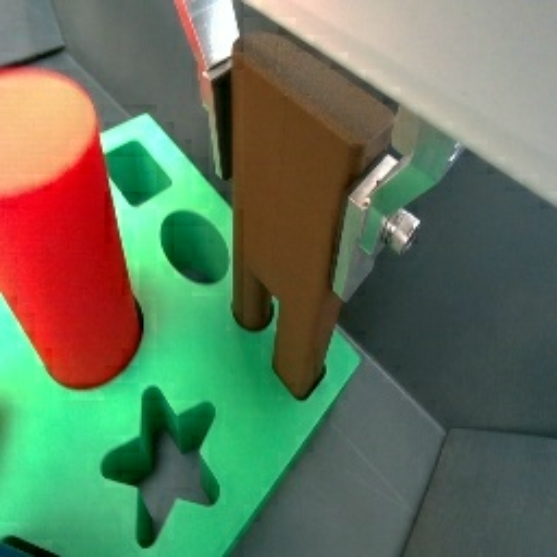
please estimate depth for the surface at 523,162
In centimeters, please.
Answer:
6.3 centimeters
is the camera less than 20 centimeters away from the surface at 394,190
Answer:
yes
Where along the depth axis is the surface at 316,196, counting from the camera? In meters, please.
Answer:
0.121 meters
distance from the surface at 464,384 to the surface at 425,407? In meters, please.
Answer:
0.034 meters
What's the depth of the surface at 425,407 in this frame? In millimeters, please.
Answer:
256 millimeters
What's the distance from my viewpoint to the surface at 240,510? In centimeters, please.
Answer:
16.2 centimeters
